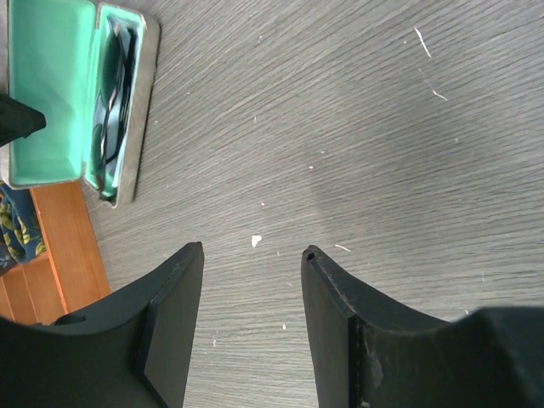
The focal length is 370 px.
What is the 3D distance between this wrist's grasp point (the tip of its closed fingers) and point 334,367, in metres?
0.069

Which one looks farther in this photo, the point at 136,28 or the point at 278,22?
the point at 136,28

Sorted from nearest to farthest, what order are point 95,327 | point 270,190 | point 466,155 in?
point 95,327, point 466,155, point 270,190

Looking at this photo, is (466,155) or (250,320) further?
(250,320)

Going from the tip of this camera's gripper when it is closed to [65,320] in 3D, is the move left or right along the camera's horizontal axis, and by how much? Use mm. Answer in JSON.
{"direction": "left", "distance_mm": 32}

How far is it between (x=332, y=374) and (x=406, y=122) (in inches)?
5.39

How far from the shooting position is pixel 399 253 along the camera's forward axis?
198mm

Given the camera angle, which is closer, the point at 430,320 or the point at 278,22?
the point at 430,320

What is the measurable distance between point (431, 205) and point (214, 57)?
0.169 meters

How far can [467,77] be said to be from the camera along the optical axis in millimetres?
167

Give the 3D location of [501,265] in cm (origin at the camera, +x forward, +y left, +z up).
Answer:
(17.1, -10.5, -2.8)

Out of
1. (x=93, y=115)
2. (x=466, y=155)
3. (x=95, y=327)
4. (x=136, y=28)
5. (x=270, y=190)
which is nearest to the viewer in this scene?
(x=95, y=327)

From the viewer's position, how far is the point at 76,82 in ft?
0.992

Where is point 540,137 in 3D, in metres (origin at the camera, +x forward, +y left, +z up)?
(0.156, -0.111, 0.028)

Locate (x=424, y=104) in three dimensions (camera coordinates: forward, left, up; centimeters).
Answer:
(17.9, -7.3, 4.7)

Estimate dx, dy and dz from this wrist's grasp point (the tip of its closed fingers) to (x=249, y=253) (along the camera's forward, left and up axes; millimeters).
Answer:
(112, 7, -16)

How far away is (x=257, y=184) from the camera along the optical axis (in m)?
0.247

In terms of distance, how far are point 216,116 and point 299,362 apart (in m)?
0.180

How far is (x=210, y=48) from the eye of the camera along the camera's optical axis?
0.826 feet

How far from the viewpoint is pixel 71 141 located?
32.1cm

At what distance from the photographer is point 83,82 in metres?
0.305

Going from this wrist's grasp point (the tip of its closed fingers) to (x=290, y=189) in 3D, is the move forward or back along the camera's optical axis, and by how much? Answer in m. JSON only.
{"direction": "forward", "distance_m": 0.083}

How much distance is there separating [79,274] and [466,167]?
359 millimetres

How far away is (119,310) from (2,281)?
1.625 ft

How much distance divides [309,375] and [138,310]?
0.655 feet

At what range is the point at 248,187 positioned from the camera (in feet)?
0.827

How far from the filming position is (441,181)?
0.180 meters
